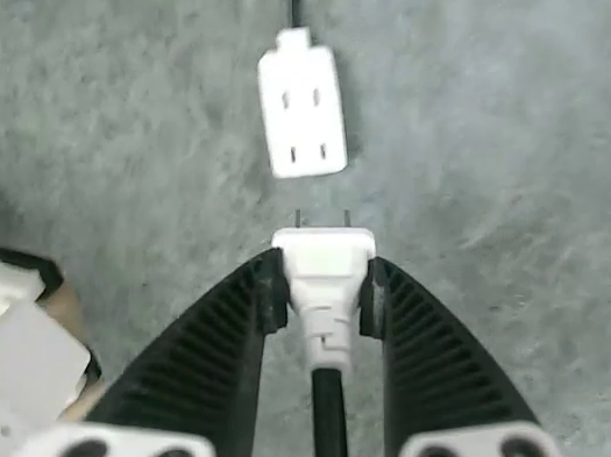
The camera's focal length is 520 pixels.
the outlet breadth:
31 mm
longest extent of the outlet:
57 mm
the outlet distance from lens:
205 mm
